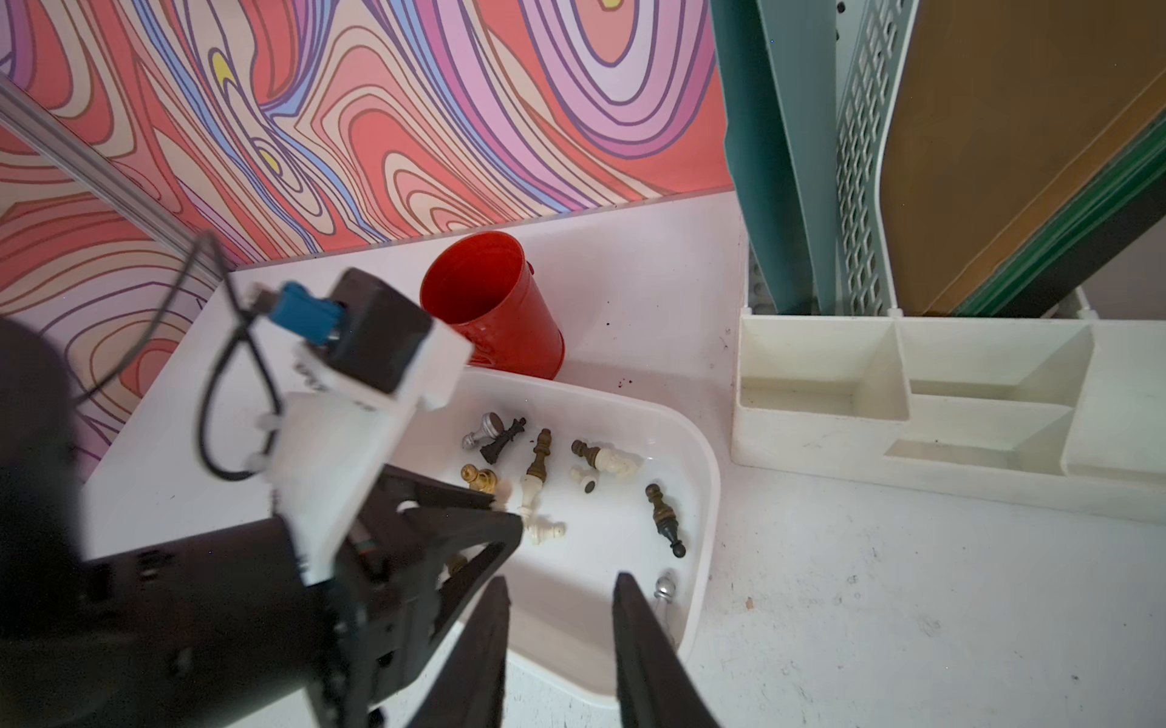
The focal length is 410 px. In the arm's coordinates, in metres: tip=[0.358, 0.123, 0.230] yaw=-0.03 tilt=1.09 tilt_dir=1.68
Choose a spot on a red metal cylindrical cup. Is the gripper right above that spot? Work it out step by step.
Red metal cylindrical cup: pixel (480, 292)
Spot straight below the gripper: (654, 644)
Error right in the image ~ -0.129 m
Error up in the image ~ 0.267 m
Image right, in the arm's axes = (cos(yaw), sin(yaw)) = (cos(-0.03), sin(-0.03)) = (1.000, -0.030)
Image up, in the arm's axes = (-sin(yaw), cos(yaw)) = (0.030, 1.000)
Move = error right * image right + error up * image up = -0.129 * (1.000, -0.030) + 0.267 * (0.030, 1.000) = (-0.121, 0.271) m
Target = tip + move = (0.358, 0.123) + (-0.121, 0.271) = (0.237, 0.394) m
Distance to move = sqrt((-0.121)**2 + 0.271**2) = 0.297 m
Lined up (within 0.02 m)? 0.297 >= 0.02, so no
